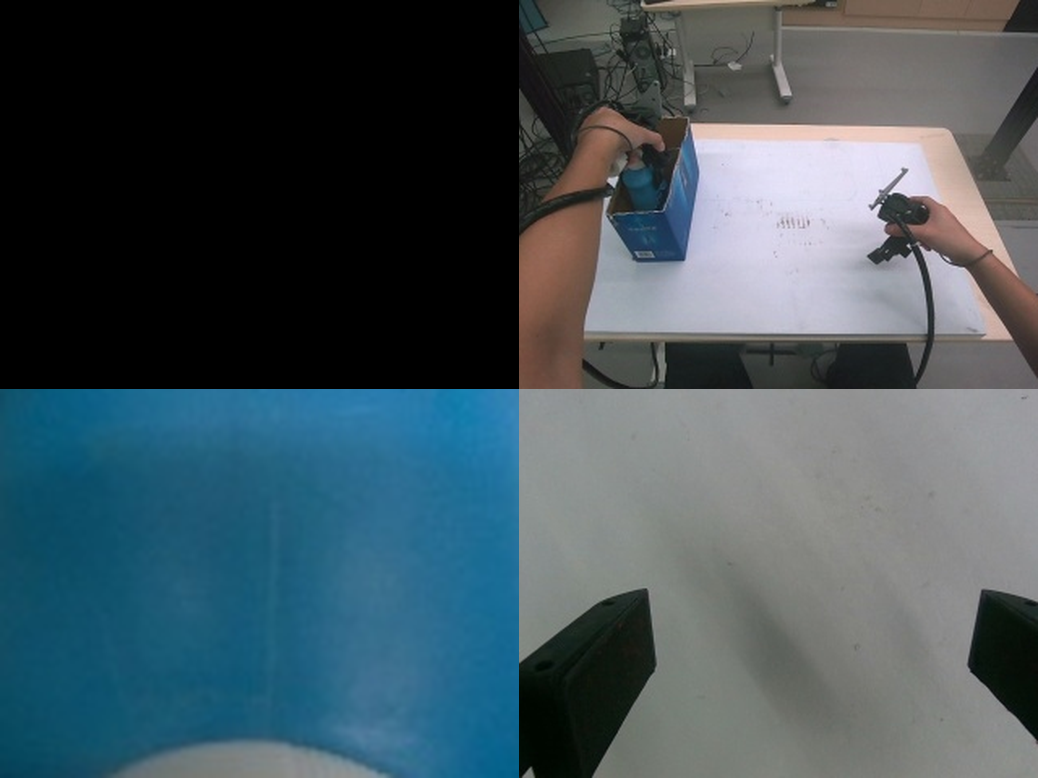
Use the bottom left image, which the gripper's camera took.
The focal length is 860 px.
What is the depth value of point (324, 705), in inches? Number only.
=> 2.8
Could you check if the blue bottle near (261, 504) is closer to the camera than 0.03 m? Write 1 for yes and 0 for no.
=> 0
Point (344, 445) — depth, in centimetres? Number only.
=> 7.1
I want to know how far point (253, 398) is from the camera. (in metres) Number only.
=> 0.070
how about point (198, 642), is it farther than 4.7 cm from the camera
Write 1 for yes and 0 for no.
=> 1
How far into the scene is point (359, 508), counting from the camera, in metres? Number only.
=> 0.071
